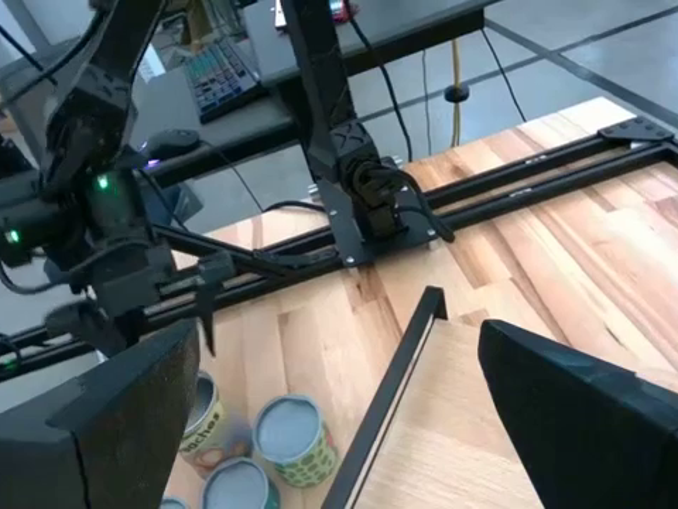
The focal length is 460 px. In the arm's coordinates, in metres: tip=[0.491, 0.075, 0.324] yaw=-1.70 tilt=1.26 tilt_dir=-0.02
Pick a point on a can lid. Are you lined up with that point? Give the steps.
Can lid: at (288, 422)
Going straight down, the gripper lands: below the image
Error right in the image: about -0.115 m
Error up in the image: about 0.153 m
Image right, in the arm's axes = (cos(yaw), sin(yaw)) = (cos(-1.70), sin(-1.70)) = (-0.129, -0.992)
Image up, in the arm's axes = (-sin(yaw), cos(yaw)) = (0.992, -0.129)
Move = error right * image right + error up * image up = -0.115 * (-0.129, -0.992) + 0.153 * (0.992, -0.129) = (0.167, 0.094) m
Target = tip + move = (0.491, 0.075) + (0.167, 0.094) = (0.658, 0.169) m
Length of the move = sqrt(0.167^2 + 0.094^2) = 0.192 m
Lined up (within 0.02 m)? 0.192 >= 0.02, so no
